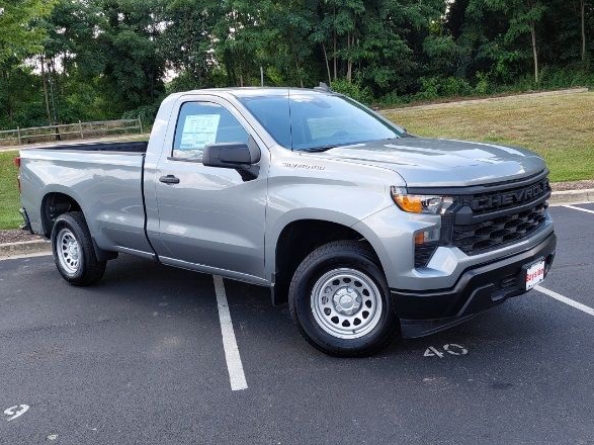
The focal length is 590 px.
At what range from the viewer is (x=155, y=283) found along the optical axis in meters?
6.25

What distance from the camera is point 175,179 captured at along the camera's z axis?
484 centimetres

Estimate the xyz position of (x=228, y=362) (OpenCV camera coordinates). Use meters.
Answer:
(-0.49, 1.00, 4.22)

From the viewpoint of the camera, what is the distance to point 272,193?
167 inches

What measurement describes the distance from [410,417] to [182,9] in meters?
37.9

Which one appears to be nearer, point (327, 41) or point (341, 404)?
point (341, 404)

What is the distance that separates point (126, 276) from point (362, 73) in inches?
1236

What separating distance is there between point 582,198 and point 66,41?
3169 centimetres

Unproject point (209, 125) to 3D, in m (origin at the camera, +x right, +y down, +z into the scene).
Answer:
(-0.72, -0.80, 4.89)

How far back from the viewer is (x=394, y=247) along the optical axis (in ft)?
12.0

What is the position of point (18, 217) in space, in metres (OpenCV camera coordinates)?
(-4.66, -0.08, 9.84)

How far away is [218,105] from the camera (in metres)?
4.84

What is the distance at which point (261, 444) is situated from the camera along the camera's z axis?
125 inches

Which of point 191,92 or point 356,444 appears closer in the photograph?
point 356,444

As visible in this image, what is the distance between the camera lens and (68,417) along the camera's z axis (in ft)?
11.7

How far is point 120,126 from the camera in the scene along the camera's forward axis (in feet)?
103

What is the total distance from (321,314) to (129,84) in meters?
37.9

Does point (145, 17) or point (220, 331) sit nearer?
point (220, 331)

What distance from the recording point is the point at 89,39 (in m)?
36.1

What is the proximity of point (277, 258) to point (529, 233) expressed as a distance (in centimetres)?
179

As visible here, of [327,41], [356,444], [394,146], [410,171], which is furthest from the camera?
[327,41]

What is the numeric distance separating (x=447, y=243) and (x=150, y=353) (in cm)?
235

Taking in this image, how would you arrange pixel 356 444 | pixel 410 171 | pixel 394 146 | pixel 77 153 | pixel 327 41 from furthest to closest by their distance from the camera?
pixel 327 41
pixel 77 153
pixel 394 146
pixel 410 171
pixel 356 444
